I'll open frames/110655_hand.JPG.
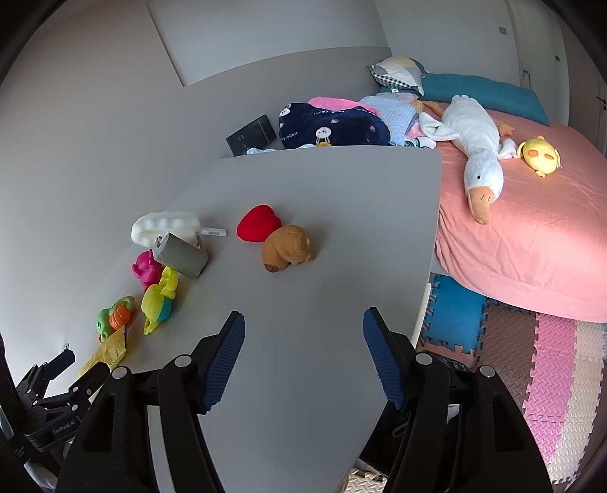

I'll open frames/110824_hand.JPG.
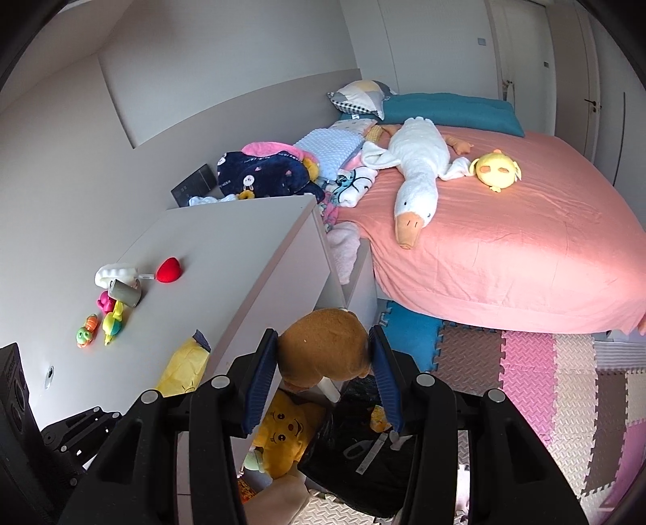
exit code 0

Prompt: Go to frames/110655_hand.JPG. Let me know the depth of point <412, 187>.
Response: 0.233 m

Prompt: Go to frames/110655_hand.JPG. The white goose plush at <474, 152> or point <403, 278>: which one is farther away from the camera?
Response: the white goose plush at <474, 152>

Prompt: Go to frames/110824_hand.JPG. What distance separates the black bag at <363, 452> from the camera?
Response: 0.658 m

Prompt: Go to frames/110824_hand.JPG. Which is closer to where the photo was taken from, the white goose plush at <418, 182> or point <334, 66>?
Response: the white goose plush at <418, 182>

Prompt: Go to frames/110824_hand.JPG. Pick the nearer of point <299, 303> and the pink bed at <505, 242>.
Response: point <299, 303>

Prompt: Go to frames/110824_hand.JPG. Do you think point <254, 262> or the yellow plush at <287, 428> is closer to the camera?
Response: point <254, 262>

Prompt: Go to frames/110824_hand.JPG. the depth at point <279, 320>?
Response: 0.355 m

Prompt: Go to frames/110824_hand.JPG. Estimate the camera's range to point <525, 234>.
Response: 0.596 m

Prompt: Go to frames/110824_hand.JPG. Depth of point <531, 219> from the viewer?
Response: 0.623 m

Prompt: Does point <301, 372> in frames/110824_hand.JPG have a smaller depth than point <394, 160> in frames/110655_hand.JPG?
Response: yes

